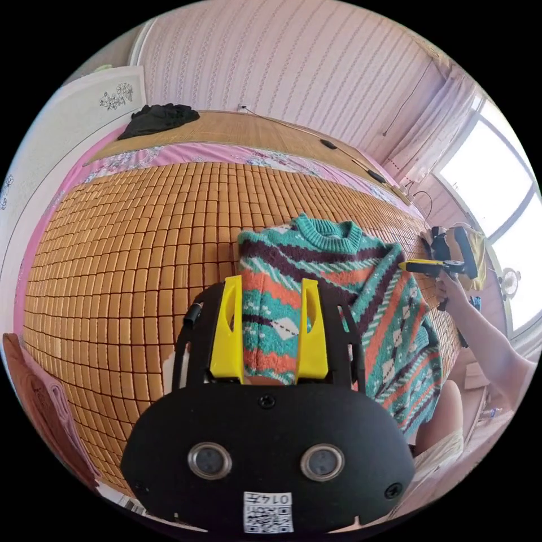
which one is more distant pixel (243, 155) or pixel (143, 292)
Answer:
pixel (243, 155)
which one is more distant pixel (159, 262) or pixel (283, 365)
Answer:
pixel (159, 262)
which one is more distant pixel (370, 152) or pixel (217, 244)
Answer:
pixel (370, 152)
